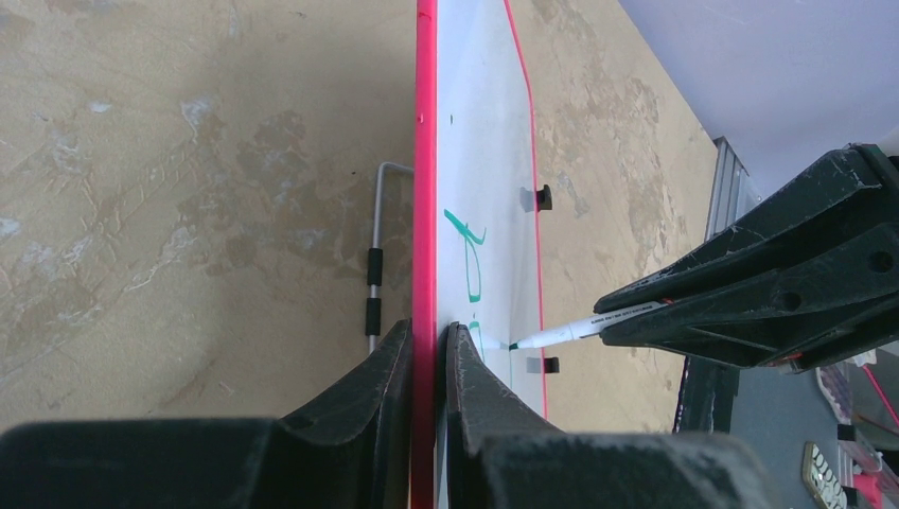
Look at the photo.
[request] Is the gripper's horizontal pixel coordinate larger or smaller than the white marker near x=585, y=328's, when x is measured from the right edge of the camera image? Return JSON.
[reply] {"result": "larger"}
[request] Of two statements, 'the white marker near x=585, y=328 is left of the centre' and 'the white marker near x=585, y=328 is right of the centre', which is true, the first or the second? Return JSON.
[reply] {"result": "the second"}
